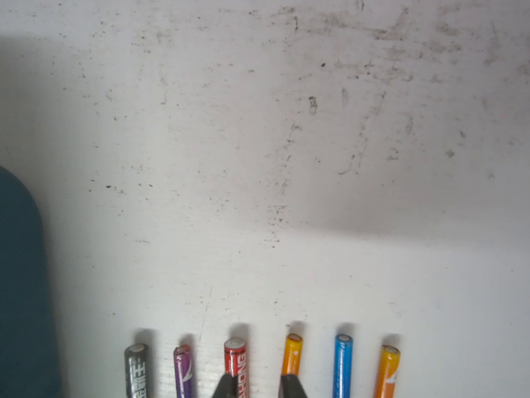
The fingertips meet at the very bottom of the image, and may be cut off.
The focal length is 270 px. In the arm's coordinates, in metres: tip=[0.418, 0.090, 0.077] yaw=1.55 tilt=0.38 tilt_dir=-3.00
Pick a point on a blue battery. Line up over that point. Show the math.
Blue battery: at (343, 353)
Where the gripper would land: (259, 315)
Error right in the picture ~ 0.047 m
Error up in the picture ~ -0.016 m
Picture right, in the arm's axes = (cos(yaw), sin(yaw)) = (cos(1.55), sin(1.55)) = (0.021, 1.000)
Picture up, in the arm's axes = (-sin(yaw), cos(yaw)) = (-1.000, 0.021)
Move = error right * picture right + error up * picture up = 0.047 * (0.021, 1.000) + (-0.016) * (-1.000, 0.021) = (0.017, 0.047) m
New position = tip + move = (0.418, 0.090) + (0.017, 0.047) = (0.435, 0.137) m
Distance to move = sqrt(0.017**2 + 0.047**2) = 0.050 m
Lined up before the move (within 0.02 m)? 0.050 >= 0.02, so no
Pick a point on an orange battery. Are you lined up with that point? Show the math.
Orange battery: at (391, 354)
Where the gripper would land: (259, 315)
Error right in the picture ~ 0.074 m
Error up in the picture ~ -0.016 m
Picture right, in the arm's axes = (cos(yaw), sin(yaw)) = (cos(1.55), sin(1.55)) = (0.021, 1.000)
Picture up, in the arm's axes = (-sin(yaw), cos(yaw)) = (-1.000, 0.021)
Move = error right * picture right + error up * picture up = 0.074 * (0.021, 1.000) + (-0.016) * (-1.000, 0.021) = (0.018, 0.074) m
New position = tip + move = (0.418, 0.090) + (0.018, 0.074) = (0.436, 0.164) m
Distance to move = sqrt(0.018**2 + 0.074**2) = 0.076 m
Lined up (within 0.02 m)? 0.076 >= 0.02, so no
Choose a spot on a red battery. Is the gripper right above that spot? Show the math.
Red battery: at (233, 344)
Where the gripper would land: (259, 315)
Error right in the picture ~ -0.015 m
Error up in the picture ~ -0.014 m
Picture right, in the arm's axes = (cos(yaw), sin(yaw)) = (cos(1.55), sin(1.55)) = (0.021, 1.000)
Picture up, in the arm's axes = (-sin(yaw), cos(yaw)) = (-1.000, 0.021)
Move = error right * picture right + error up * picture up = -0.015 * (0.021, 1.000) + (-0.014) * (-1.000, 0.021) = (0.014, -0.015) m
New position = tip + move = (0.418, 0.090) + (0.014, -0.015) = (0.432, 0.075) m
Distance to move = sqrt(0.014**2 + (-0.015)**2) = 0.021 m
Lined up (within 0.02 m)? 0.021 >= 0.02, so no
